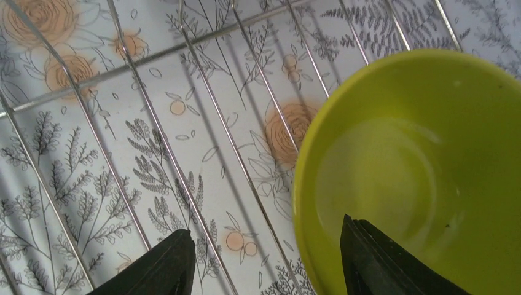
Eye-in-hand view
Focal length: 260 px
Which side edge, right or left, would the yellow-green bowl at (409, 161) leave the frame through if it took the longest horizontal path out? left
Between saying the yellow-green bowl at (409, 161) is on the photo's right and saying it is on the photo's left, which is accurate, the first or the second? the first
